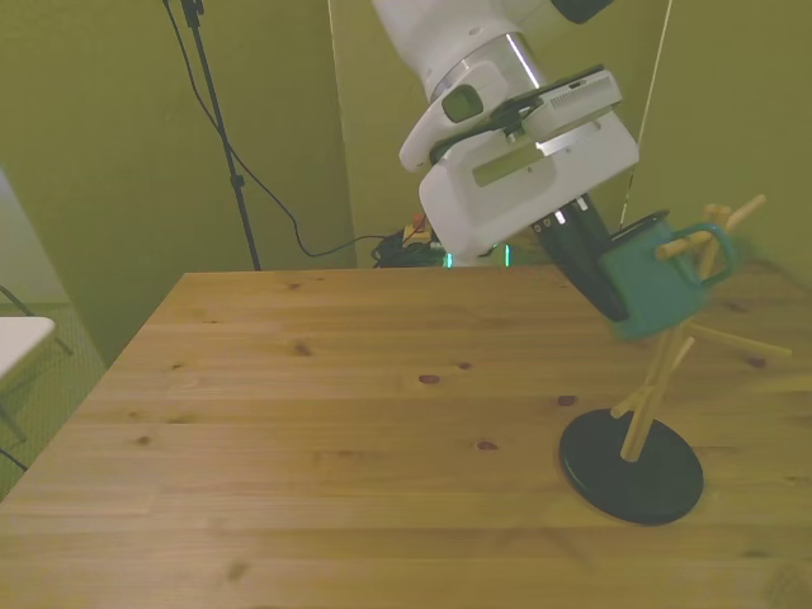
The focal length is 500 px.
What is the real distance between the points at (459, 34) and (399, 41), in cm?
5.4
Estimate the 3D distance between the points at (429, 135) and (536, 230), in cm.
11.2
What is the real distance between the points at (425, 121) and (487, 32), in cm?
8.5
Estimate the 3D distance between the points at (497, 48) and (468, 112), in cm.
5.5
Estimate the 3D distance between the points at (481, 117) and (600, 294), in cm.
16.0
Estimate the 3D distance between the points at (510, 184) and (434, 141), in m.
0.06
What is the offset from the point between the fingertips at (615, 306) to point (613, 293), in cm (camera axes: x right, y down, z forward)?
-0.7, -1.0, -1.2
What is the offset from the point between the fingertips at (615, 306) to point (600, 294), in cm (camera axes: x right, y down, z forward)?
-1.5, -0.9, -0.8
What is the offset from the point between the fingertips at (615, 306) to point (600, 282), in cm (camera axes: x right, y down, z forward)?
-1.7, -1.8, -1.4
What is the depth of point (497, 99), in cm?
34.9
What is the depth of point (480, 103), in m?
0.35
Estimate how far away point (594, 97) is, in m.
0.41
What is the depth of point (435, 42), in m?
0.37
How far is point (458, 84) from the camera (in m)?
0.35
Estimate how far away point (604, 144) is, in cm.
40.4
